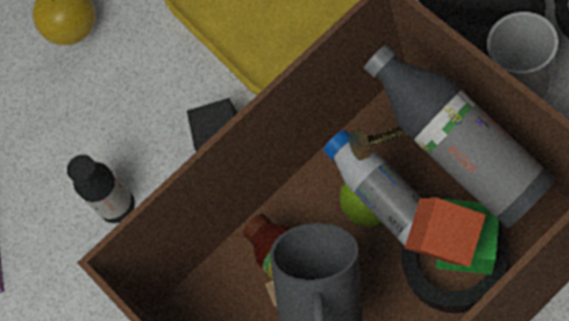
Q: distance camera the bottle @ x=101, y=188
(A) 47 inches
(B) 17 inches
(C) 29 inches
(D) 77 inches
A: A
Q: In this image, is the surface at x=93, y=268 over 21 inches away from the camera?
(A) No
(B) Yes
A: B
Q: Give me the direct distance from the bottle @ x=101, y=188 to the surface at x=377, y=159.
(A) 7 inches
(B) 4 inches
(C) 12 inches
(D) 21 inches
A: C
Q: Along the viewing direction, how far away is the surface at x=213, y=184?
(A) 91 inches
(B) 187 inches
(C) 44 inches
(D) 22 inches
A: C
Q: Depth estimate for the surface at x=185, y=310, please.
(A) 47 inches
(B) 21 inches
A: A
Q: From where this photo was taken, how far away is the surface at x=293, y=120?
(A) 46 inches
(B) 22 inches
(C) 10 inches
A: A
